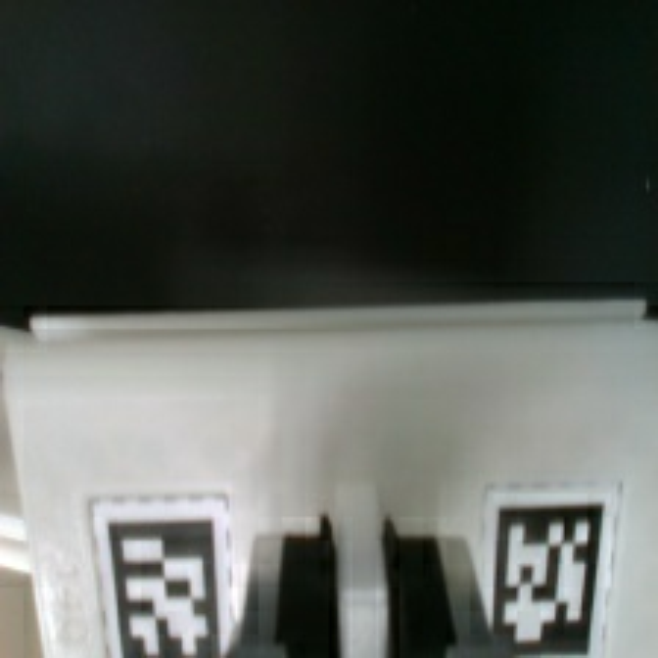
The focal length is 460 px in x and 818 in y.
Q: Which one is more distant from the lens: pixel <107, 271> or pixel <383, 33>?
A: pixel <107, 271>
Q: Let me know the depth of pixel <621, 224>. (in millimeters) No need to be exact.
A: 141
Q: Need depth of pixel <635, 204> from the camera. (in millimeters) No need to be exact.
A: 139
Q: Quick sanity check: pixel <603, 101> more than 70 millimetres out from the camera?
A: yes
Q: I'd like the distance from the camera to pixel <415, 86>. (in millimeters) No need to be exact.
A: 139
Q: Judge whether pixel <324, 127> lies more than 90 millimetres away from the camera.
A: yes
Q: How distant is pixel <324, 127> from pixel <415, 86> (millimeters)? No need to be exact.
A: 29
